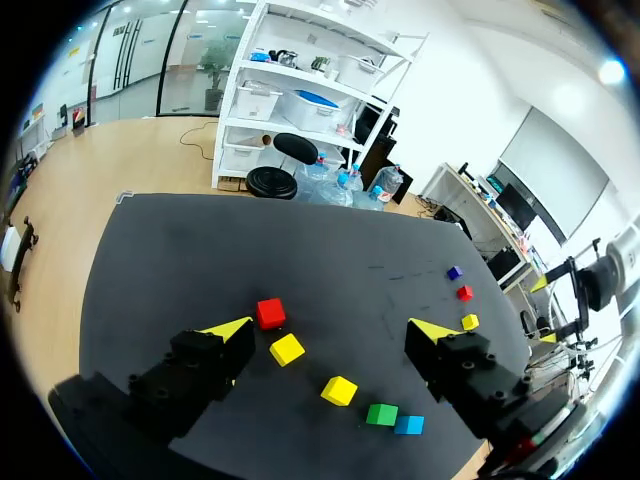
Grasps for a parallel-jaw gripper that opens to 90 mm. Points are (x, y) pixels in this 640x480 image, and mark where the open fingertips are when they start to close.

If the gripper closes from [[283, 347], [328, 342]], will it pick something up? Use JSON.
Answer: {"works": false, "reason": "finger_hits_object"}

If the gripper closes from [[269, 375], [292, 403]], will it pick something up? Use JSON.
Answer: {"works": false, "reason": "misses"}

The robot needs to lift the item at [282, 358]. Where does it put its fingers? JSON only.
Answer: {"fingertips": [[268, 363], [299, 341]]}

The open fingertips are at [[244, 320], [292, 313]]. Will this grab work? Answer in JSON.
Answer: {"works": true}

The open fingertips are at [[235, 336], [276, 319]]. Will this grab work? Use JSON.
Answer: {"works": false, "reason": "finger_hits_object"}

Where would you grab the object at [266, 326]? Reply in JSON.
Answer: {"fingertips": [[250, 320], [286, 313]]}

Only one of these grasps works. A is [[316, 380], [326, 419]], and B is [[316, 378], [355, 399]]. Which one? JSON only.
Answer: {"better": "B", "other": "slips"}

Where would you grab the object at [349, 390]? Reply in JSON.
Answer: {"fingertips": [[318, 382], [350, 400]]}

